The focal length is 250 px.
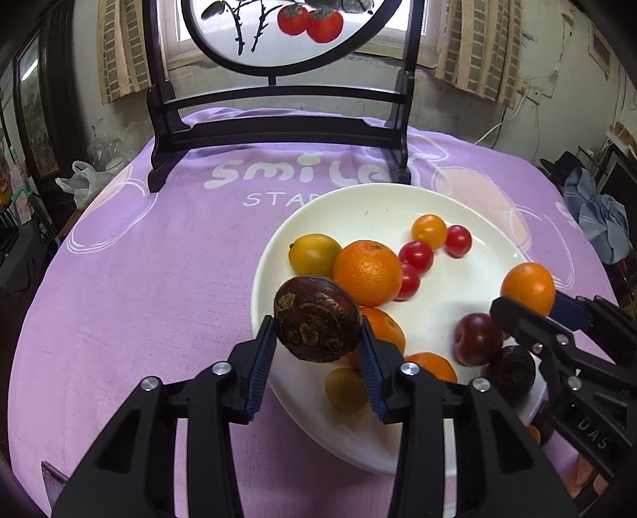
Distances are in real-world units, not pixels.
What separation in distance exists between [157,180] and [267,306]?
0.906ft

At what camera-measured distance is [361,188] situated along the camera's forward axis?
9.09 inches

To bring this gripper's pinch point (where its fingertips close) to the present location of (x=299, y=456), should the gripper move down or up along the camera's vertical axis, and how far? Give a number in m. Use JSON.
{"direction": "down", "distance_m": 0.086}

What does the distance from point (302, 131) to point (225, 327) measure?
26.7 cm

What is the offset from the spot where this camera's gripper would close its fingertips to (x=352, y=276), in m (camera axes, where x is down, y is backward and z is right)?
(-0.026, -0.012, 0.022)

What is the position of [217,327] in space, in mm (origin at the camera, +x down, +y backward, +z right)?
(49, -170, -74)

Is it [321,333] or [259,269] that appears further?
[259,269]

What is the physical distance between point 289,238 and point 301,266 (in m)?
0.033

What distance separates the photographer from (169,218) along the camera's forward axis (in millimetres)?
240

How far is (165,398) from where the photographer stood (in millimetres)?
62

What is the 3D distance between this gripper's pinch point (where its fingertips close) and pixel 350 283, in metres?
0.033

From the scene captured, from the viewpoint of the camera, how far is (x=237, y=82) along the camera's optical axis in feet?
2.330

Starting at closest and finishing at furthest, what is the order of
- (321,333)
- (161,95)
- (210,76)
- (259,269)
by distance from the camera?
(321,333) < (259,269) < (161,95) < (210,76)

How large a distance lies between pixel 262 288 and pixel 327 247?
0.053 m

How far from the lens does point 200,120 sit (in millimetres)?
388

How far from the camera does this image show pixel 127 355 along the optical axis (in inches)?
5.70

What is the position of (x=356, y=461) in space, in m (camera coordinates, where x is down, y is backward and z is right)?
(0.098, -0.090, 0.021)

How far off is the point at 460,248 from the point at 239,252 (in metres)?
0.205

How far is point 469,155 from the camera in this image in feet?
1.127

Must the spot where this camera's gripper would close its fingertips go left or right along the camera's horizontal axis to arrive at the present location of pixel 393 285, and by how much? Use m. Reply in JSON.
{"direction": "right", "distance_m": 0.049}

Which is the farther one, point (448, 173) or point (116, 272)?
point (448, 173)

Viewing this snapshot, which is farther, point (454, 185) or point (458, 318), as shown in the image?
point (454, 185)

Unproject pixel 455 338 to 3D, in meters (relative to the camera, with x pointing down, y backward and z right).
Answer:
(0.055, -0.150, 0.102)

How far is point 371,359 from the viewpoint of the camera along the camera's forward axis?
0.087 meters

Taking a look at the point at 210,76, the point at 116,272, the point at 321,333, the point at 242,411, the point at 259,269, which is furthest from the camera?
the point at 210,76

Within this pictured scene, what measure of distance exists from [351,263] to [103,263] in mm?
258

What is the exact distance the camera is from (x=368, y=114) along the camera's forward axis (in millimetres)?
817
